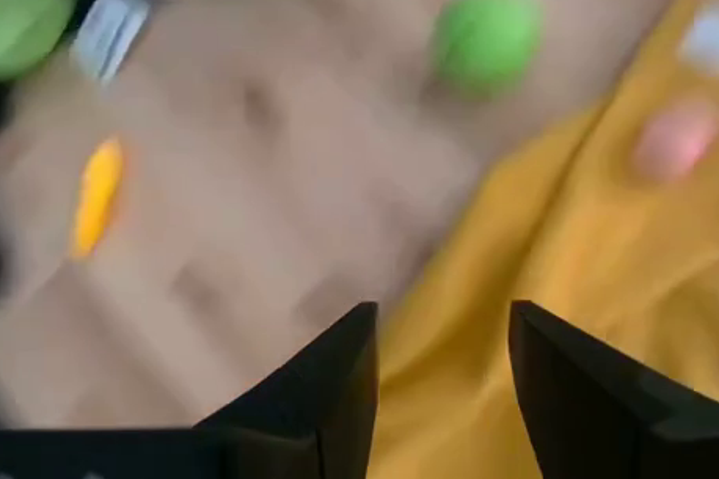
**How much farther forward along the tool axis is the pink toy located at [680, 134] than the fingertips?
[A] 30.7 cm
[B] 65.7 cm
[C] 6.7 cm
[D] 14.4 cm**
D

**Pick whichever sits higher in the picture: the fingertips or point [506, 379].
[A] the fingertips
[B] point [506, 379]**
A

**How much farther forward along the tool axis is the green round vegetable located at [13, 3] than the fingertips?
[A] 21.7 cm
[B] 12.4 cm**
A

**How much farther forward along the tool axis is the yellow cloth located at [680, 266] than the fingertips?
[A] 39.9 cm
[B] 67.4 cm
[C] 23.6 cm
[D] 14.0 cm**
D

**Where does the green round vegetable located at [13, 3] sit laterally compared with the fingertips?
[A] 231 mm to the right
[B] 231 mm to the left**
B

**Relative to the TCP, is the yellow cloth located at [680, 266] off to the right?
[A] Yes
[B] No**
A

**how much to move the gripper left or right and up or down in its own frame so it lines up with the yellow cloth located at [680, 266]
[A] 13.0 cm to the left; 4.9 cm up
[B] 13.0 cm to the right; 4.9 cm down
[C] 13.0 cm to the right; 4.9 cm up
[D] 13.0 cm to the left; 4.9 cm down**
B

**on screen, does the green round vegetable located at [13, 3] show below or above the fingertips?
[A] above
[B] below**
A

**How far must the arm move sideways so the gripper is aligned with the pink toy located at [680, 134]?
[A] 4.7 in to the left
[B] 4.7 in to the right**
B

